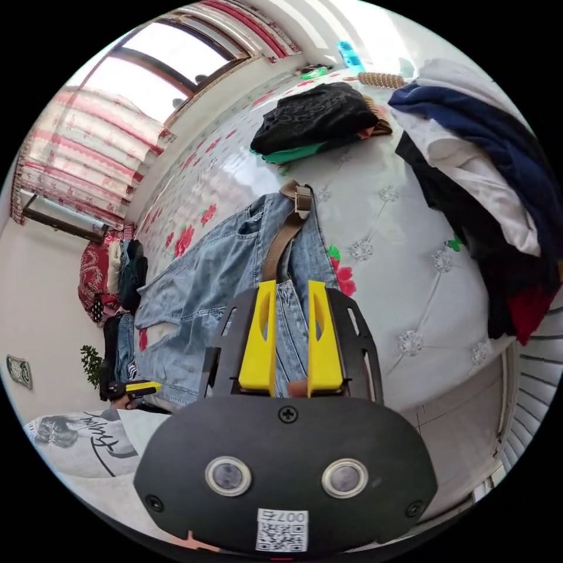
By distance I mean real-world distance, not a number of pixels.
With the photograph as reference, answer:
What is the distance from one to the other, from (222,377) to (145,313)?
3.235ft

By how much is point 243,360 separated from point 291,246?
0.26m

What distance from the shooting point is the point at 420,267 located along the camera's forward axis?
192mm

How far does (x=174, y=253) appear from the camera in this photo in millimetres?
630

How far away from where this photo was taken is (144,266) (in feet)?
2.80

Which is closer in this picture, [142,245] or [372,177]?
[372,177]

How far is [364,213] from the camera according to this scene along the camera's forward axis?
0.25 meters

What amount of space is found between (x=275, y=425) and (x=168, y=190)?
1776mm

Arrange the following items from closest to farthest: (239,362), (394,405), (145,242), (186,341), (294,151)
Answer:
(239,362) → (394,405) → (294,151) → (186,341) → (145,242)

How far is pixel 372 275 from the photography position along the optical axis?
9.03 inches

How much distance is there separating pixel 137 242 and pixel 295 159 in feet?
4.92

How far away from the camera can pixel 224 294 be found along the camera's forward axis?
36.0 centimetres

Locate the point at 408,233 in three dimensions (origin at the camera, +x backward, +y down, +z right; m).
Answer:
(-0.210, -0.086, 0.198)

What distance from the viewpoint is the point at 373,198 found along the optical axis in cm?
25.0

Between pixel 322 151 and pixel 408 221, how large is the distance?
284mm

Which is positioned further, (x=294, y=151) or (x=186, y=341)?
(x=186, y=341)

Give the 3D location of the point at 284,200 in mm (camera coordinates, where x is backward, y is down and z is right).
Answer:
(-323, -184, 2)

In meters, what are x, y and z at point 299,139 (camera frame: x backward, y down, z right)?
(-0.278, -0.327, 0.036)

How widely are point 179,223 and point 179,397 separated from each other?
2.476ft

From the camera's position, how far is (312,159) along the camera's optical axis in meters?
0.34

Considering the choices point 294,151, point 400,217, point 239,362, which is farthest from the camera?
point 294,151

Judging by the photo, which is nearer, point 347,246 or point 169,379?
point 347,246

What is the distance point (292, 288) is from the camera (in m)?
0.28
